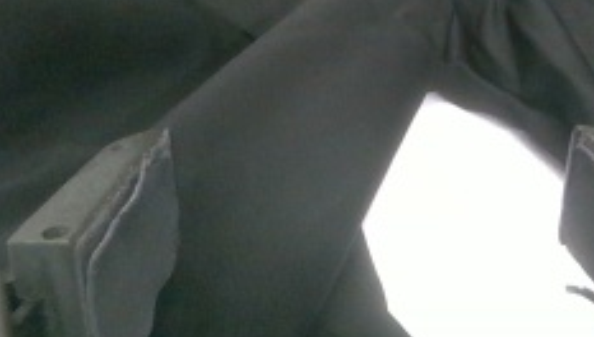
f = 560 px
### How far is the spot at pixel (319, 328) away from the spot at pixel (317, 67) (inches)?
3

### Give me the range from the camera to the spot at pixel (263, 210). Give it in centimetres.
16

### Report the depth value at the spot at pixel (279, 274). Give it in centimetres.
15

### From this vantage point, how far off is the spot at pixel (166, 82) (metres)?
0.19

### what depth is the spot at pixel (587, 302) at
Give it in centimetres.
17

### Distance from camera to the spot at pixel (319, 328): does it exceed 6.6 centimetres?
yes

